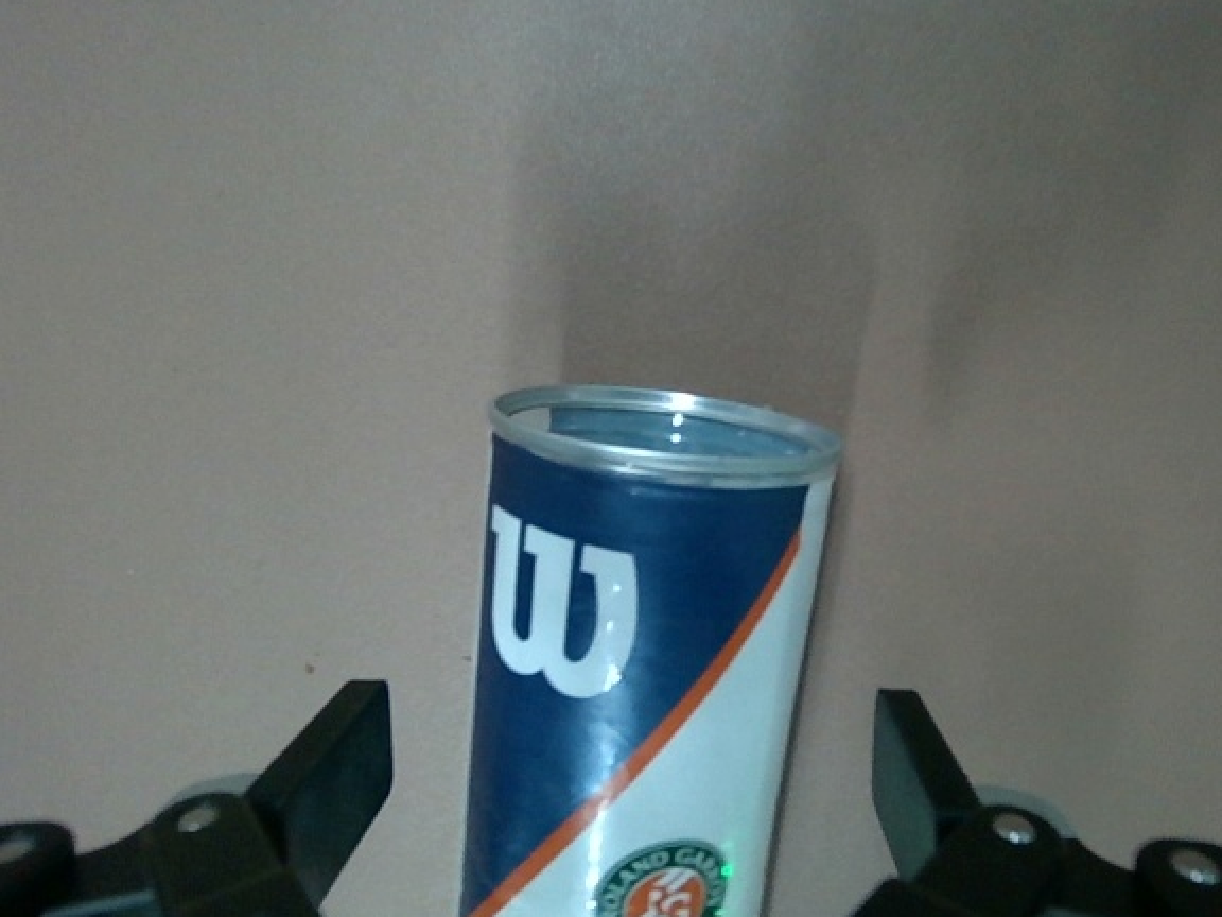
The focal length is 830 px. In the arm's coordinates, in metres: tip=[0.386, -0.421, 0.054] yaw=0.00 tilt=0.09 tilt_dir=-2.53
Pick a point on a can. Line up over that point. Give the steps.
Can: at (658, 516)
Where the gripper would land: (633, 735)
Gap right in the picture: about 0.008 m
Gap up in the picture: about 0.049 m
Picture right, in the arm's axes = (cos(yaw), sin(yaw)) = (cos(0.00), sin(0.00)) = (1.000, 0.000)
Picture up, in the arm's axes = (-sin(yaw), cos(yaw)) = (0.000, 1.000)
Move = gap right * picture right + gap up * picture up = 0.008 * (1.000, 0.000) + 0.049 * (0.000, 1.000) = (0.008, 0.049) m
New position = tip + move = (0.386, -0.421) + (0.008, 0.049) = (0.394, -0.372) m
Length of the move = sqrt(0.008^2 + 0.049^2) = 0.050 m
Lined up before the move (within 0.02 m)? 0.050 >= 0.02, so no
